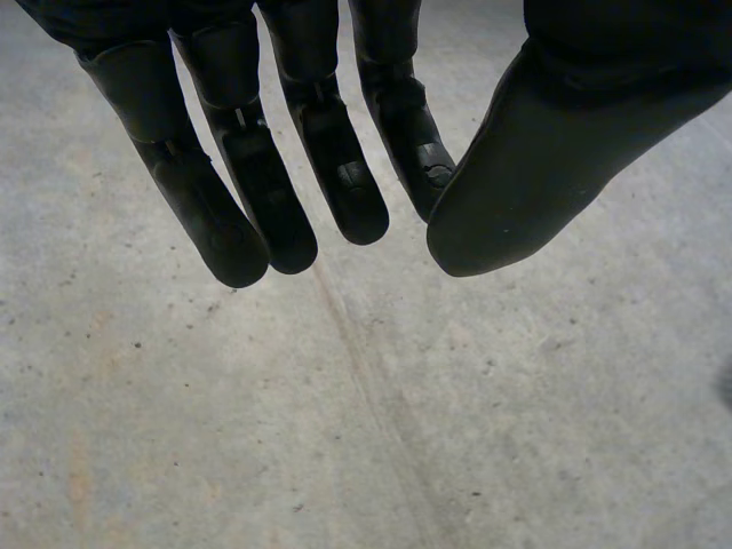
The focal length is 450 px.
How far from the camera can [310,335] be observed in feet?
2.072

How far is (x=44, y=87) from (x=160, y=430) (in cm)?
69.4

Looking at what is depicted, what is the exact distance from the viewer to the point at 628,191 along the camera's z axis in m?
0.957

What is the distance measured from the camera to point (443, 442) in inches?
23.03

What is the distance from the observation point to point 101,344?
569 millimetres

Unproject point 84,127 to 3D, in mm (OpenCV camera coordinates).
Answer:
(-491, -262, 772)

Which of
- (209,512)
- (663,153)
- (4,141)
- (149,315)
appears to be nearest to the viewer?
(209,512)

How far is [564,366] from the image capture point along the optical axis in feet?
2.248

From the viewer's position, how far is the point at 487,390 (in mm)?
638

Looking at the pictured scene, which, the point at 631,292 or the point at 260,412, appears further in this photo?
the point at 631,292

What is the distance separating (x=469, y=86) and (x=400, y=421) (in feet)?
2.676

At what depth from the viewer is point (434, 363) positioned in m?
0.646

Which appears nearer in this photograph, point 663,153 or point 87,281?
point 87,281

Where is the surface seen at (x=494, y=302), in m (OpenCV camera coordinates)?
(0.206, 0.039, 0.727)

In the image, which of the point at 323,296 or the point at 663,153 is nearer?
the point at 323,296

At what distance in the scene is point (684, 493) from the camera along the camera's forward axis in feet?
2.004

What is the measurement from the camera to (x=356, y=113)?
0.924 meters

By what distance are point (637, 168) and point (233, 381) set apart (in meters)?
0.971

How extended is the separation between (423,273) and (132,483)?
0.486 metres

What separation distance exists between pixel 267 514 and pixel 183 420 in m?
0.148

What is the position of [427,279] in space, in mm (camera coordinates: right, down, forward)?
(97, 2, 728)

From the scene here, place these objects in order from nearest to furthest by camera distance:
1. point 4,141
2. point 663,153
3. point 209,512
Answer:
1. point 209,512
2. point 4,141
3. point 663,153

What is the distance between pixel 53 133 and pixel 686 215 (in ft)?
4.058
